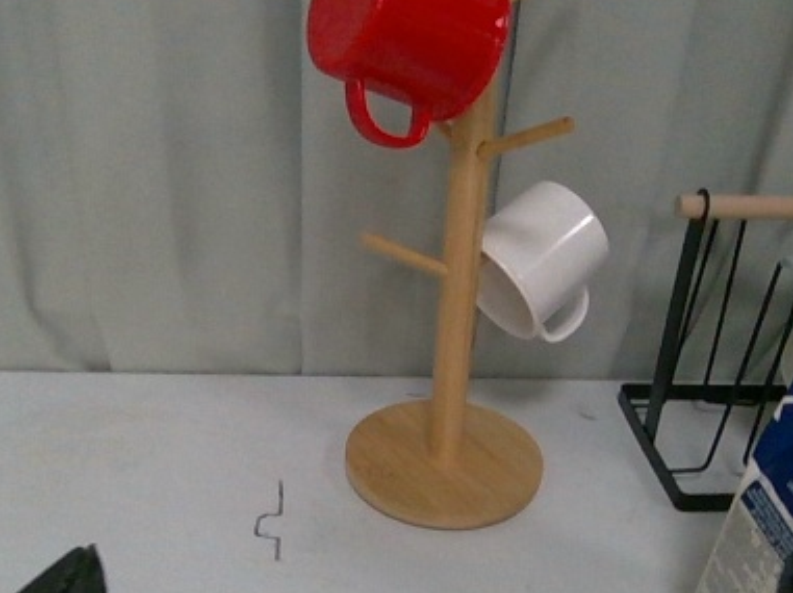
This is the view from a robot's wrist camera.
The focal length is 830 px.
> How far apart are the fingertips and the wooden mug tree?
Approximately 42.9 cm
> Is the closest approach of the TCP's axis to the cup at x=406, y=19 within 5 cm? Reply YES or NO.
YES
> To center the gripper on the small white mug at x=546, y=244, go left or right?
Right
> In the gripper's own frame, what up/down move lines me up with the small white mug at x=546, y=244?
Down by 9.7 cm
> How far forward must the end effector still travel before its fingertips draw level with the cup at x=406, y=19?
Approximately 30.4 cm
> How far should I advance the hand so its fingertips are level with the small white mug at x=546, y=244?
Approximately 36.4 cm
